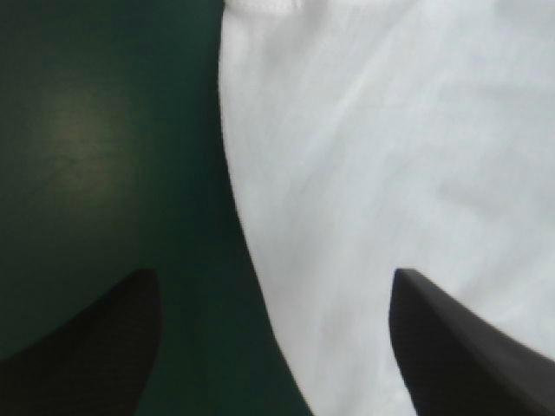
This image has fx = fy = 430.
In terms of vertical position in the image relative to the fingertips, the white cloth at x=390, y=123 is further up.
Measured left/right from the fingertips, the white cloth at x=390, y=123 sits 4 cm right.
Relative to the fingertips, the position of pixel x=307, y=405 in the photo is lower.
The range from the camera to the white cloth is 16 cm.
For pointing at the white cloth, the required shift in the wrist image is up.
